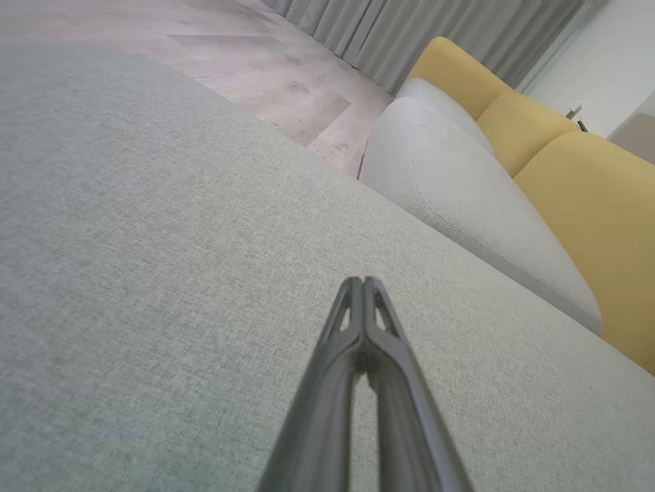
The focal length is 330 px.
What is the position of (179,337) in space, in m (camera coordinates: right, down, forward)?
(-0.064, 0.040, 0.148)

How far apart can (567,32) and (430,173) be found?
10.462 ft

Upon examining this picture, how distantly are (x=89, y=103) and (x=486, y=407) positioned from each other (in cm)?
33.9

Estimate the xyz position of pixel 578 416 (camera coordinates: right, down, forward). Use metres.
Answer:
(0.203, 0.138, 0.241)

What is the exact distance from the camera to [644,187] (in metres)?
0.831

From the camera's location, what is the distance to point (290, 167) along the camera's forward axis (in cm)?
31.9

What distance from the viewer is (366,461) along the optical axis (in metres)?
0.144

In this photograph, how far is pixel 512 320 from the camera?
12.11 inches

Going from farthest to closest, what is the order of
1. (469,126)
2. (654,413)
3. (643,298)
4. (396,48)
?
1. (396,48)
2. (469,126)
3. (643,298)
4. (654,413)

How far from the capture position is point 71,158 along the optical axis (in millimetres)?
196

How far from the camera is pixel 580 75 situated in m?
2.081

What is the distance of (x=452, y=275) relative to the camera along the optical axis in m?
0.316

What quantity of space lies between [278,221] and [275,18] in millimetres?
3369

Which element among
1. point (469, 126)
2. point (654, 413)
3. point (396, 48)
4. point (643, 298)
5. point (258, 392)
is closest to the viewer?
point (258, 392)

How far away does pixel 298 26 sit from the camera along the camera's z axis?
3.256 meters

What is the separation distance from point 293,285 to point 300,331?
3.2 centimetres

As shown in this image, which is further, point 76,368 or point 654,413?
point 654,413

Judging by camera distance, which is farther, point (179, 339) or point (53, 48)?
point (53, 48)

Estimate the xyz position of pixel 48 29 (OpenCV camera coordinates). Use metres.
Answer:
(-0.802, -0.624, 1.007)

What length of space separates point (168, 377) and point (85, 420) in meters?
0.029

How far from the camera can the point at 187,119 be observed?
292mm

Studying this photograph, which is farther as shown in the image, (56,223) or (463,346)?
(463,346)

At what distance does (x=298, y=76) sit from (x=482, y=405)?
7.005ft
